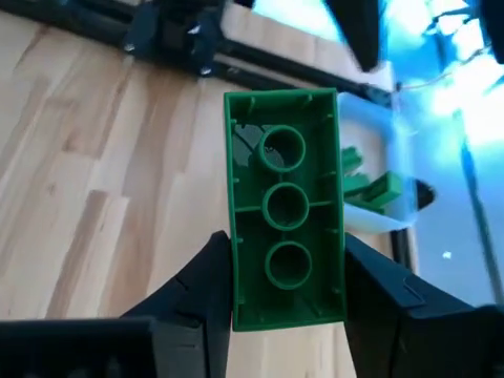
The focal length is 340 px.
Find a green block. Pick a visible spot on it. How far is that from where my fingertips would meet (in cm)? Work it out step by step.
Where the fingertips would meet: pixel (283, 247), depth: about 10.9 cm
Green block: pixel (281, 127), depth: about 9.6 cm
Ahead = object depth - fingertip depth = 9.6 - 10.9 = -1.3 cm
Right of the fingertips: about -0.2 cm
Down from the fingertips: about -3.6 cm
Distance = sqrt(ahead^2 + right^2 + down^2) = sqrt((-1.3)^2 + (-0.2)^2 + (-3.6)^2) = 3.8 cm
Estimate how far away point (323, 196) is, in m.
0.103
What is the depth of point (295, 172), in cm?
10.3
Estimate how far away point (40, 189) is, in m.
0.370
